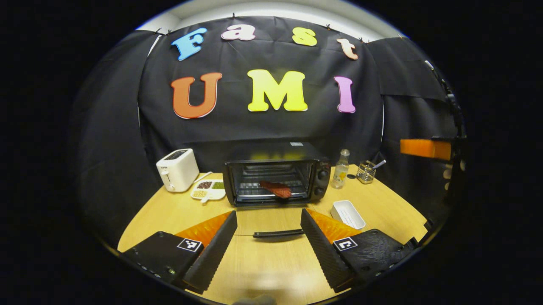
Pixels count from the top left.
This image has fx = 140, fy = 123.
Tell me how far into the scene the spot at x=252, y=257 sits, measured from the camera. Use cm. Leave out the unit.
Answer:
23.4
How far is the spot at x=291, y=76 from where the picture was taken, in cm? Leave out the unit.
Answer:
63.8
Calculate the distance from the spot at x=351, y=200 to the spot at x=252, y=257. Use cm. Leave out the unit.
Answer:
40.5
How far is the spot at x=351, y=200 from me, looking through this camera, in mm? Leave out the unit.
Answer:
420
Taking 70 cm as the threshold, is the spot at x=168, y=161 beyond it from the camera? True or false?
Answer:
false
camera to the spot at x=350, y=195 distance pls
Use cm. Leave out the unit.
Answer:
44.4
